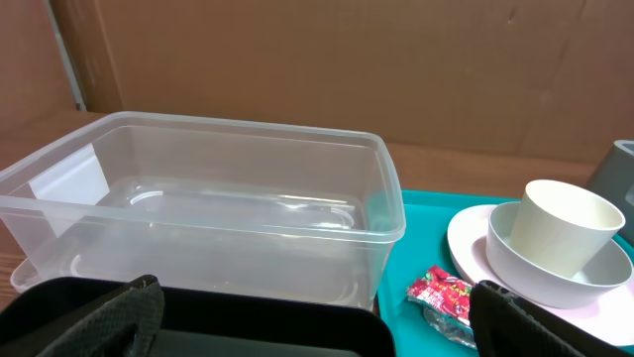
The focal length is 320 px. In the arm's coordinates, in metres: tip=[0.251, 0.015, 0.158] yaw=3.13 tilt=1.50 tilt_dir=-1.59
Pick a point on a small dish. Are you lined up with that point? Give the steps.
Small dish: pixel (562, 293)
Spot straight below the gripper: below the picture
Offset right in the picture ≈ 0.224 m
Offset up in the picture ≈ 0.124 m
Picture right, in the arm's axes = (cos(yaw), sin(yaw)) = (cos(3.13), sin(3.13)) = (-1.000, 0.012)
Picture up, in the arm's axes = (-sin(yaw), cos(yaw)) = (-0.012, -1.000)
Move = offset right × picture right + offset up × picture up = 0.224 × (-1.000, 0.012) + 0.124 × (-0.012, -1.000) = (-0.225, -0.121) m
New position = tip + move = (0.251, 0.015) + (-0.225, -0.121) = (0.026, -0.106) m
Length of the move = √((-0.225)² + (-0.121)²) = 0.255 m
Lined up (within 0.02 m)? 0.255 ≥ 0.02, so no
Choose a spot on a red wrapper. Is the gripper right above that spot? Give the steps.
Red wrapper: pixel (439, 289)
Spot straight below the gripper: below the picture
Offset right in the picture ≈ 0.123 m
Offset up in the picture ≈ 0.136 m
Picture right, in the arm's axes = (cos(yaw), sin(yaw)) = (cos(3.13), sin(3.13)) = (-1.000, 0.012)
Picture up, in the arm's axes = (-sin(yaw), cos(yaw)) = (-0.012, -1.000)
Move = offset right × picture right + offset up × picture up = 0.123 × (-1.000, 0.012) + 0.136 × (-0.012, -1.000) = (-0.125, -0.135) m
New position = tip + move = (0.251, 0.015) + (-0.125, -0.135) = (0.126, -0.120) m
Length of the move = √((-0.125)² + (-0.135)²) = 0.184 m
Lined up (within 0.02 m)? 0.184 ≥ 0.02, so no
